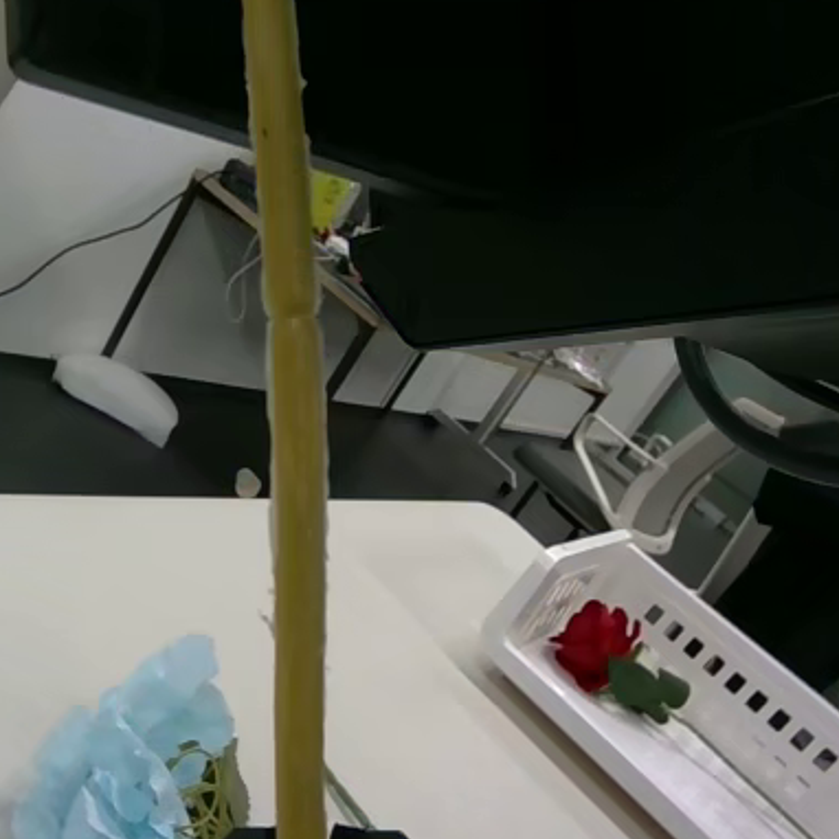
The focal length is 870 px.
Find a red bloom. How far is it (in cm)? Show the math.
Location: (589, 646)
Edge pixels: (569, 673), (624, 611)
Apparent size = √((624 - 569)² + (673 - 611)²) = 83 px
Physical size ≈ 8.1 cm
Distance from the camera = focal length · physical size / apparent size = 870 · 8.1 / 83 = 84.9 cm
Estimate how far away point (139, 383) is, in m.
2.472
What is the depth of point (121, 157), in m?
2.226
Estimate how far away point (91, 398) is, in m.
2.416
